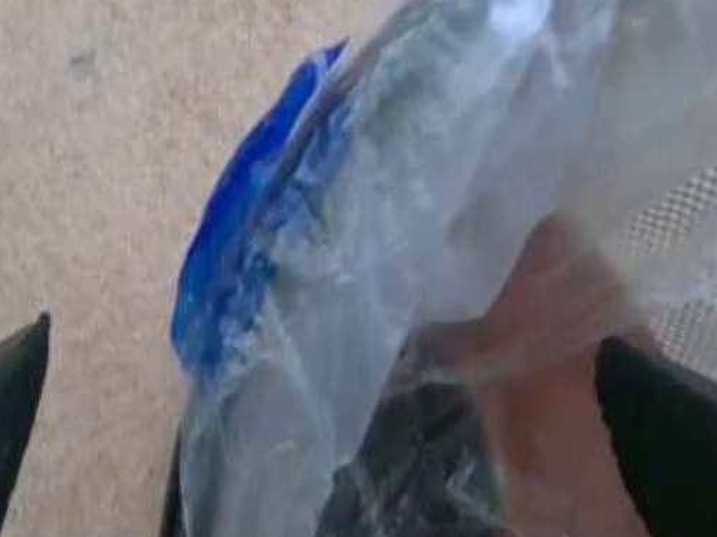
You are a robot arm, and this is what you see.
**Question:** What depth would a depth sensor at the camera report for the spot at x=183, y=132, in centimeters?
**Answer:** 40 cm

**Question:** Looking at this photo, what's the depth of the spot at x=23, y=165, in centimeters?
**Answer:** 36 cm

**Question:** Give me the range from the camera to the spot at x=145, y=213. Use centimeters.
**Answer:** 38 cm

